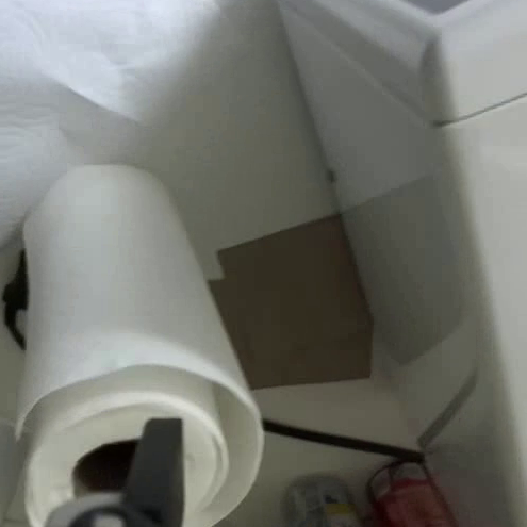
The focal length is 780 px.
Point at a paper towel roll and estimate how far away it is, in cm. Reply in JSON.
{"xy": [131, 362], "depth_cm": 29.5}
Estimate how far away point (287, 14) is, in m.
0.45
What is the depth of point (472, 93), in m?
0.22
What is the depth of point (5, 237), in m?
0.53
